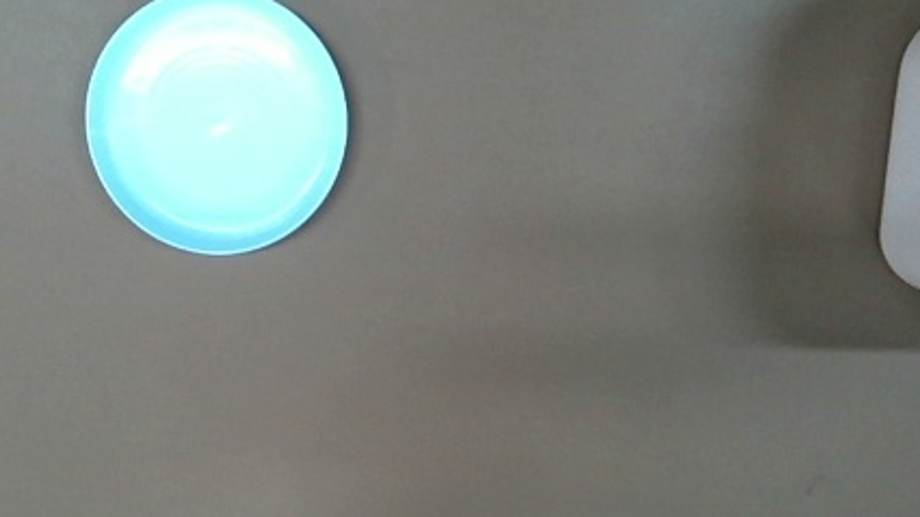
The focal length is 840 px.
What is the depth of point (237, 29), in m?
0.585
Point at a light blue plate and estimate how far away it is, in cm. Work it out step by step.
Pixel: (217, 96)
Opposite edges: (87, 121), (347, 121)
Size in the image = 347 − 87 = 260 px
Actual size ≈ 18.4 cm
Distance from the camera = focal length × actual size / size in the image = 840 × 18.4 / 260 = 59.4 cm
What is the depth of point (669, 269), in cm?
60.8
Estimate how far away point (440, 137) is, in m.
0.599
